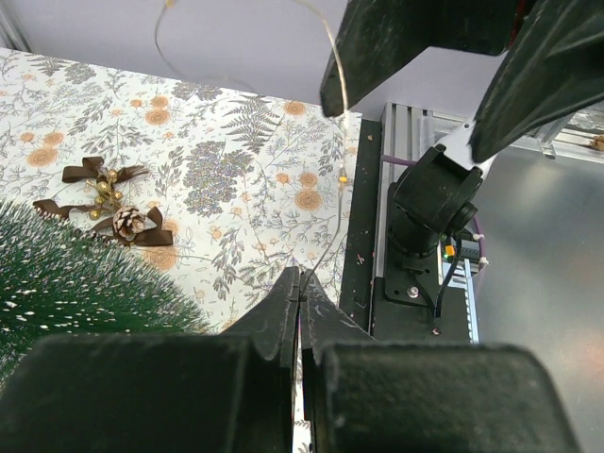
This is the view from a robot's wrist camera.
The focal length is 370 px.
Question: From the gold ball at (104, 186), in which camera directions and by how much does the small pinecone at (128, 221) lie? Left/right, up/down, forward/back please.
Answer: 0.046 m to the right, 0.047 m down, 0.026 m back

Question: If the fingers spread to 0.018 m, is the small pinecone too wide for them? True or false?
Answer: true

